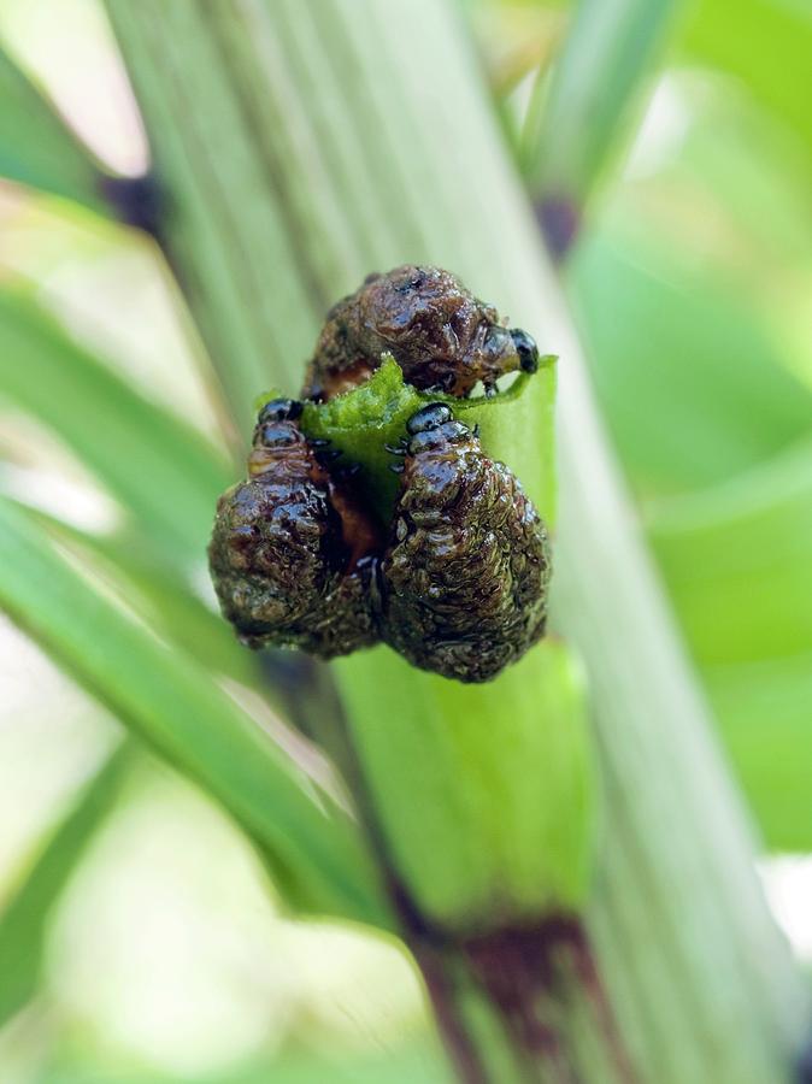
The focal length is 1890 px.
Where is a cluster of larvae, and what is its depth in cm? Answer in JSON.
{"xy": [437, 516], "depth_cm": 5.3}
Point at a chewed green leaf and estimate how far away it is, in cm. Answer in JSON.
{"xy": [402, 400], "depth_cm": 5.3}
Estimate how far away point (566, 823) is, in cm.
6.6
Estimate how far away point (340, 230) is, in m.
0.068
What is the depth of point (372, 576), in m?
0.056
